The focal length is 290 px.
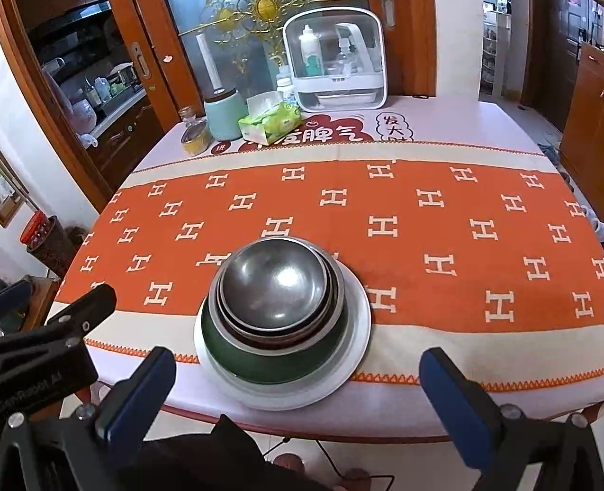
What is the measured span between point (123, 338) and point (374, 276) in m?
0.404

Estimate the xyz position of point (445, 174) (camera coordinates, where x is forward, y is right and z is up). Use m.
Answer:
(0.511, 0.281, 0.143)

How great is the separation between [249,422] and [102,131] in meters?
1.737

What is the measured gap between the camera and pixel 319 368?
0.294m

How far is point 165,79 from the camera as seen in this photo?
0.852 meters

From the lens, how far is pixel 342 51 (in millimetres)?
646

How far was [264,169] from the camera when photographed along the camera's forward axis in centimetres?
61.0

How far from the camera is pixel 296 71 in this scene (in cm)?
68.3

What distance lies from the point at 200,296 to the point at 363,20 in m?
0.741

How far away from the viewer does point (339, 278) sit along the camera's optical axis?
1.038 ft

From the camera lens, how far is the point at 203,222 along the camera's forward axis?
1.738 ft

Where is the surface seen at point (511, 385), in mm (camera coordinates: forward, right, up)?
(252, 256, -163)

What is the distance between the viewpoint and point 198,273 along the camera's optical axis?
450 mm

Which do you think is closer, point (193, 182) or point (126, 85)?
point (193, 182)

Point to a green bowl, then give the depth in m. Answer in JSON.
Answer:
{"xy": [276, 367], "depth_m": 0.280}

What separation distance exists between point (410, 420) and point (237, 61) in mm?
1037

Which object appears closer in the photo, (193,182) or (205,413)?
(205,413)

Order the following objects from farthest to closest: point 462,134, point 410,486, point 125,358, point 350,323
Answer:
point 410,486 > point 462,134 > point 125,358 > point 350,323

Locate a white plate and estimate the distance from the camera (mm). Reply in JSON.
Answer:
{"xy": [355, 336], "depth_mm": 320}

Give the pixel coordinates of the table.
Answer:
[549, 302]
